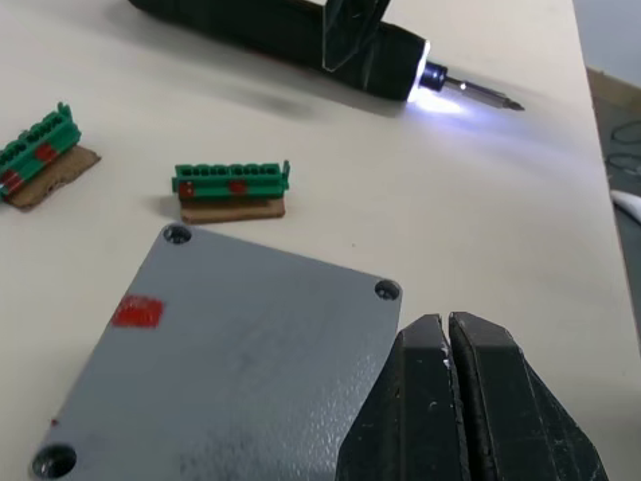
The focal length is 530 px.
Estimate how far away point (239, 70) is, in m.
0.305
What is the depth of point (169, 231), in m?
0.148
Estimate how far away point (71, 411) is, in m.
0.113
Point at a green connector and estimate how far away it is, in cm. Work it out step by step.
Pixel: (196, 182)
Edges: (172, 183), (287, 179)
Span in the image = √((287 − 172)² + (183 − 179)²) = 115 px
Physical span ≈ 4.8 cm
Distance = focal length × physical span ÷ span in the image = 530 × 4.8 ÷ 115 = 22.1 cm
